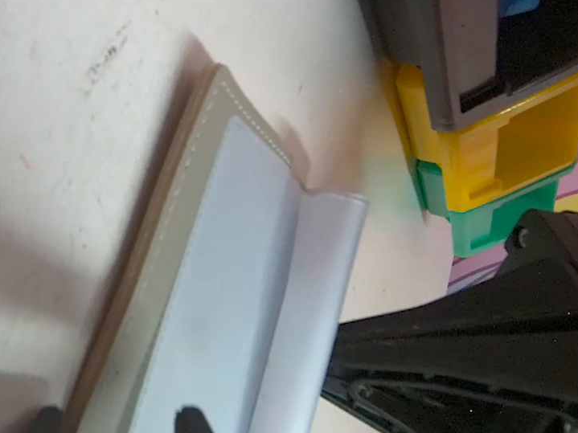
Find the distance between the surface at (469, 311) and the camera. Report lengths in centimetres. ~19.8 cm.
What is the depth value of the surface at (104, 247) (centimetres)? ~9.6 cm.
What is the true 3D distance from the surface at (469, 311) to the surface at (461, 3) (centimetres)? ~8.9 cm.
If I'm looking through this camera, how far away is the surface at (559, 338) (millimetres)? ~189 mm.
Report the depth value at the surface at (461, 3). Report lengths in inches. ~7.2 in.
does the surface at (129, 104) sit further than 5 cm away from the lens Yep.
